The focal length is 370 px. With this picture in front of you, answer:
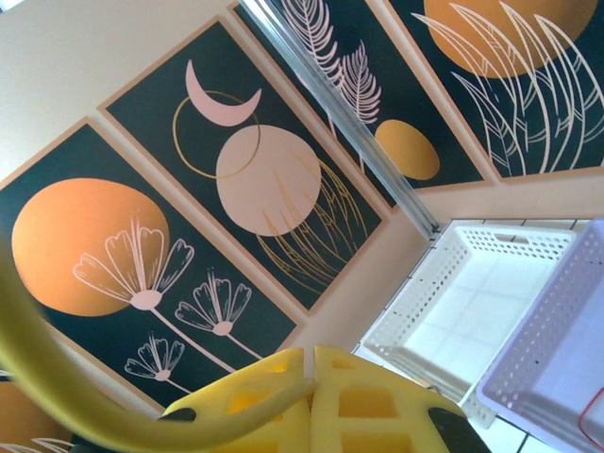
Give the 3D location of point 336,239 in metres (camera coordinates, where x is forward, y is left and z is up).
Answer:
(0.925, -0.086, -0.022)

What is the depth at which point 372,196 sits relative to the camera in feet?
3.175

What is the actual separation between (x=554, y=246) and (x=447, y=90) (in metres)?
0.328

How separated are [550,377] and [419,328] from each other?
262 millimetres

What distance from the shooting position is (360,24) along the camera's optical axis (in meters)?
0.695

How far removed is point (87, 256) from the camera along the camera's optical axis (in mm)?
691

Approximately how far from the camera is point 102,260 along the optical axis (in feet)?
2.302

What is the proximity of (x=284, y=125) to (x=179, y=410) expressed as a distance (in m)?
0.844

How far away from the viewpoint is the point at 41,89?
0.657 m

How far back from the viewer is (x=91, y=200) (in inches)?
27.27

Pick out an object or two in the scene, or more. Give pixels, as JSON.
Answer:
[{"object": "yellow cable", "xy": [57, 378]}]

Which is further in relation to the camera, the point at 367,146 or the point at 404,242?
the point at 404,242

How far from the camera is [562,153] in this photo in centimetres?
61.6

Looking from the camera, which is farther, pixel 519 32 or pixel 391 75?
pixel 391 75

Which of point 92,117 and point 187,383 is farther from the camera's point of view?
point 187,383

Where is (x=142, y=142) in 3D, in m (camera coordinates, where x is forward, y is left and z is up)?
(0.731, 0.313, 0.174)

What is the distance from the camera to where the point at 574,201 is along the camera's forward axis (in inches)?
26.44
